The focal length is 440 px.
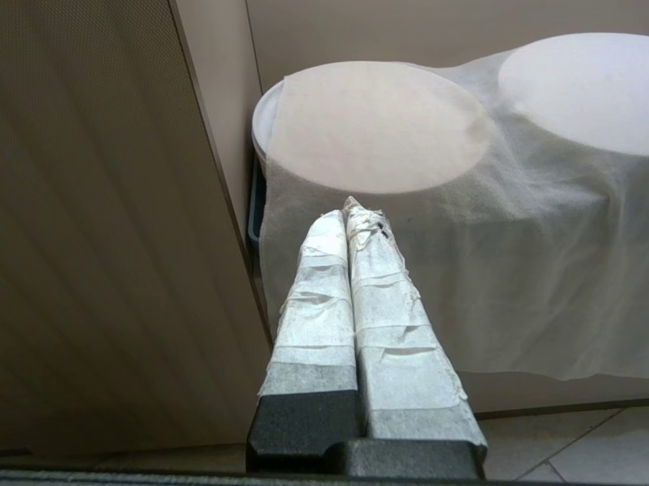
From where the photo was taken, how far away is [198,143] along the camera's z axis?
291 mm

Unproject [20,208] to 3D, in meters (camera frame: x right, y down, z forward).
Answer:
(-0.231, -0.026, 0.321)

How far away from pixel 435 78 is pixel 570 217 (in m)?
0.217

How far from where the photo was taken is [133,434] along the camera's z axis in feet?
2.066

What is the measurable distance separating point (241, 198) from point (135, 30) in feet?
0.535

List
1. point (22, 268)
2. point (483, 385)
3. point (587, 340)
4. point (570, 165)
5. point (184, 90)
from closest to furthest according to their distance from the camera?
1. point (184, 90)
2. point (22, 268)
3. point (570, 165)
4. point (587, 340)
5. point (483, 385)

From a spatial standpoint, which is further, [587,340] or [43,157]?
[587,340]

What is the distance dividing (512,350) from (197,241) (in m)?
0.393

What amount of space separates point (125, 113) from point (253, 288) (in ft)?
0.632

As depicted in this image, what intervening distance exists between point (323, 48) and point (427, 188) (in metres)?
0.331

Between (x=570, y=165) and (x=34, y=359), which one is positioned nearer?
(x=570, y=165)

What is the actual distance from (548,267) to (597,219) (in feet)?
0.199

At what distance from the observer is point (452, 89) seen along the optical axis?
48.7 cm

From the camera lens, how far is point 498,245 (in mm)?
404

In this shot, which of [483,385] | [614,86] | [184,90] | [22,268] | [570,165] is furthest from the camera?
[483,385]

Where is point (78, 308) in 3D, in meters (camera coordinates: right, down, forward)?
(-0.238, 0.063, 0.410)

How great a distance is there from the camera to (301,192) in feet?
1.259

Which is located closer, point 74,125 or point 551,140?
point 74,125

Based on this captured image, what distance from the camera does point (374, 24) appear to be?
588 millimetres

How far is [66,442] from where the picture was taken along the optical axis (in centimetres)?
63.8

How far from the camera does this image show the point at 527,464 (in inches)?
26.13

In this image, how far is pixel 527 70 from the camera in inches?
19.07

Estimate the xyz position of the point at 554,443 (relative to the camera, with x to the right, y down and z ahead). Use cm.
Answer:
(35.7, 31.3, 68.2)
